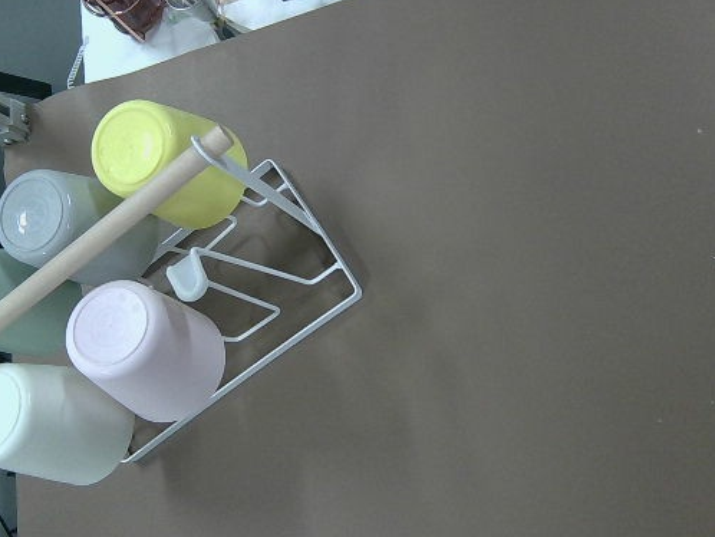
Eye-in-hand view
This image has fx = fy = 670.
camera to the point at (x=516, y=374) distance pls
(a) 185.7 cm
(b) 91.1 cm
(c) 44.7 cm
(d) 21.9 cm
c
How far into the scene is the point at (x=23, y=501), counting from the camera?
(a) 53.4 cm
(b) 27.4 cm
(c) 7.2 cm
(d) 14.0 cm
a
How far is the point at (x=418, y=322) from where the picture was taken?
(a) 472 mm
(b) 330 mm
a
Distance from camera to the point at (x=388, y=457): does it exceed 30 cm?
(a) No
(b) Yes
b
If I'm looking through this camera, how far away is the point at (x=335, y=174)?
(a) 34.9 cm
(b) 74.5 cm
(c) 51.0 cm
c
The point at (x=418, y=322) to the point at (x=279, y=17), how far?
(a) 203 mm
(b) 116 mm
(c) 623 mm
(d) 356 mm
d
